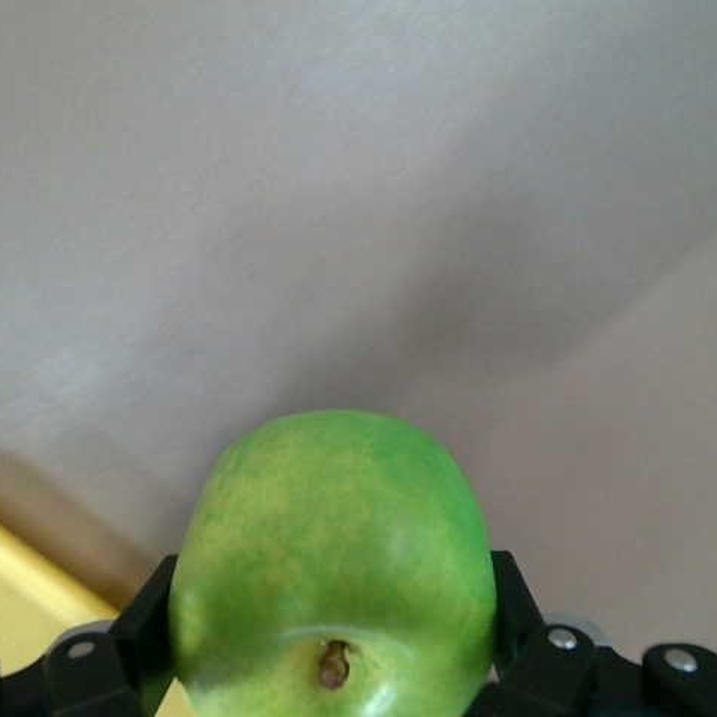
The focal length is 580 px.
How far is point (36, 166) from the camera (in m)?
0.229
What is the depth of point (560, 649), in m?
0.105
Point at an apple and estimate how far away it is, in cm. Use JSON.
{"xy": [335, 589], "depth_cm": 11.4}
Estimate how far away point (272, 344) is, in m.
0.257
